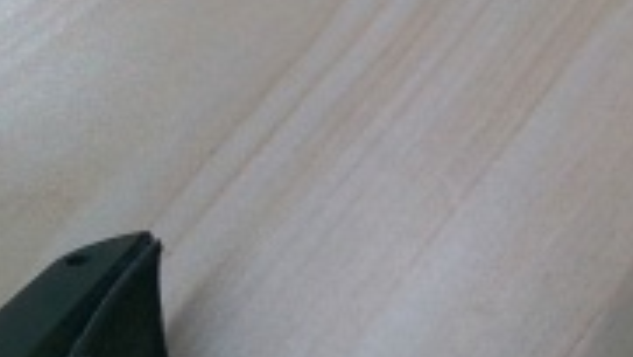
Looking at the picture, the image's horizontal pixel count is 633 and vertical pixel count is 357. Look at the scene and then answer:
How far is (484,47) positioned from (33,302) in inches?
3.56

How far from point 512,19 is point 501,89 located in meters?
0.02

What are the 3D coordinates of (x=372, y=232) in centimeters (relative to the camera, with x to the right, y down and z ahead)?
(0.9, 0.9, 11.8)

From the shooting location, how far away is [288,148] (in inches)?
5.01

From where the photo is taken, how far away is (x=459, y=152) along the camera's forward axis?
0.409 feet

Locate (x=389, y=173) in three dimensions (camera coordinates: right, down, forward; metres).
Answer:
(0.012, -0.001, 0.124)

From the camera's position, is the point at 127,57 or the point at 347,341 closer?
the point at 347,341

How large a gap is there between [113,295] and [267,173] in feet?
0.16

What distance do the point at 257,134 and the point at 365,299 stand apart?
3.5cm

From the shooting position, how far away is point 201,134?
130 millimetres

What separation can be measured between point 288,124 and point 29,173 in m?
0.04

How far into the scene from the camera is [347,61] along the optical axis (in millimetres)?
136

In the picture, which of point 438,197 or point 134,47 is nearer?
point 438,197

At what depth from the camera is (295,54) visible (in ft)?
0.45

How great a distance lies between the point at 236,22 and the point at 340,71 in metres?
0.02

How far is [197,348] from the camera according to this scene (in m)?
0.11

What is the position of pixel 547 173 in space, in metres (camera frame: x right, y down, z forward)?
(0.038, -0.001, 0.121)

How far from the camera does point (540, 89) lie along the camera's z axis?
0.13 metres

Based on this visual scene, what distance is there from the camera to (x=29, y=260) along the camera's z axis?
0.391ft

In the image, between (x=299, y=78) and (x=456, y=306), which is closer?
(x=456, y=306)

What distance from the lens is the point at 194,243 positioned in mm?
119
